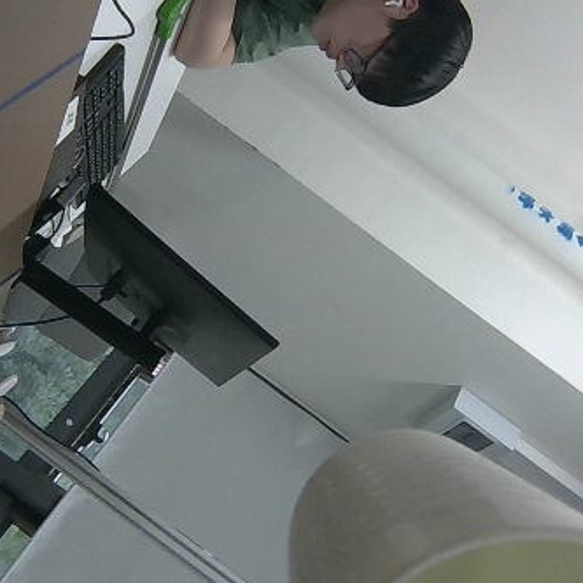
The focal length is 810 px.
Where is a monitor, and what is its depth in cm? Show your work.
Location: (179, 309)
Endpoints: (85, 227), (246, 367)
Size in the image = √((246 − 85)² + (367 − 227)²) = 213 px
True size ≈ 31.2 cm
Distance from the camera = focal length × true size / size in the image = 810 × 31.2 / 213 = 118.6 cm
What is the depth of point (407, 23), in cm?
130.4
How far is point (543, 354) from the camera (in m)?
2.447
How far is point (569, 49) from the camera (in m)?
2.518
